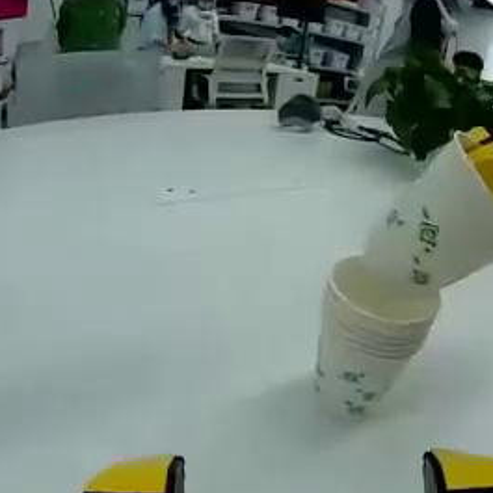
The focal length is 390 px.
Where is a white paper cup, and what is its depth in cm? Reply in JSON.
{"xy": [445, 227], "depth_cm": 19.6}
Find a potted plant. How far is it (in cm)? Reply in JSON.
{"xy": [432, 99], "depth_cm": 71.2}
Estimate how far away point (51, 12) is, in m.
3.152
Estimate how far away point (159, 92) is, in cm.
101.2
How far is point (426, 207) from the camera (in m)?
0.201
